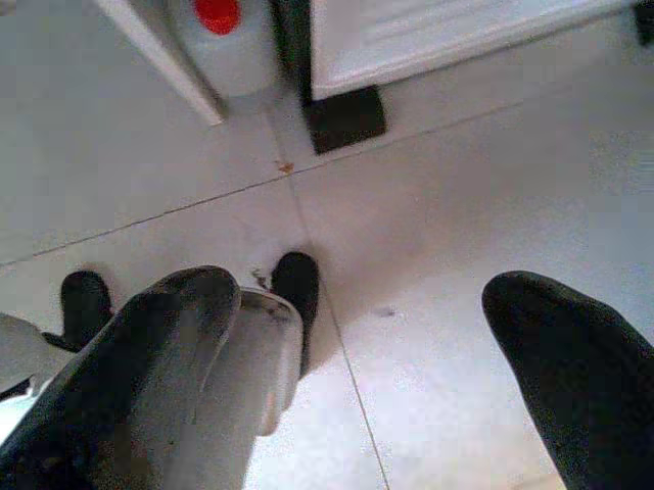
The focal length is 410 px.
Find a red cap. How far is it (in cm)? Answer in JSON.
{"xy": [219, 15], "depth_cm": 38.2}
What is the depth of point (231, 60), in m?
0.46
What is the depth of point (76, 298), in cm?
59.0
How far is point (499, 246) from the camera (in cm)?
62.7
